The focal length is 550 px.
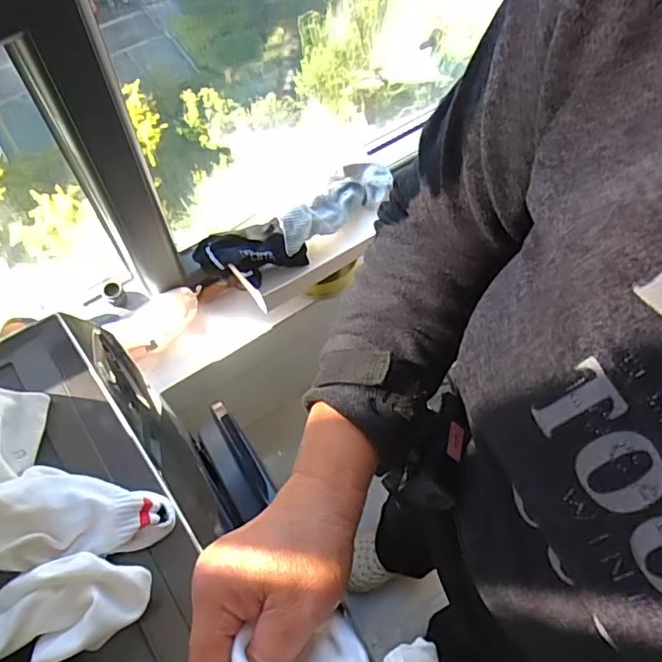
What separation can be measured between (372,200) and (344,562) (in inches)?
27.27

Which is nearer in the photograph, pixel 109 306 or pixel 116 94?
pixel 116 94

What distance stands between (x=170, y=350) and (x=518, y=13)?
2.364 feet

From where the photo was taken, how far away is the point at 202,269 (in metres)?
0.871

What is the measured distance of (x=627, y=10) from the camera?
0.181 metres

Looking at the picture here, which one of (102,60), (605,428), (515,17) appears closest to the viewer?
(605,428)

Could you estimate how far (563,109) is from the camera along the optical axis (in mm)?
210

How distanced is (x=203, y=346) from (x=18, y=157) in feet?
1.211

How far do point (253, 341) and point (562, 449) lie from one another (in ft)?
2.323

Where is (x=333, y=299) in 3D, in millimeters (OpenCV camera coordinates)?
(3, -54, 944)

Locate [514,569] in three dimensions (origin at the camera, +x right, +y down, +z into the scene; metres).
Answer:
(0.092, 0.120, 0.282)

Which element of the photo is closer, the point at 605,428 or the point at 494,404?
the point at 605,428

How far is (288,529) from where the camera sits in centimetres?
27.6

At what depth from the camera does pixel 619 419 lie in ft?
0.668

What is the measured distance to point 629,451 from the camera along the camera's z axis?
20.2cm

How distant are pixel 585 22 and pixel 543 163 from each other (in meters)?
0.049

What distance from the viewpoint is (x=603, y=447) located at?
0.688 ft

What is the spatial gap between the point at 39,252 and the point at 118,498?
0.515 metres

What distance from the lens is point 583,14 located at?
0.193m

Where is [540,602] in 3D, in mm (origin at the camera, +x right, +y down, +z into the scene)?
(101, 132, 273)

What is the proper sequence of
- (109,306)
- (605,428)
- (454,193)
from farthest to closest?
(109,306)
(454,193)
(605,428)

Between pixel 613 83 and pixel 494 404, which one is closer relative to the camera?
pixel 613 83

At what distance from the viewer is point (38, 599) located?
1.113ft
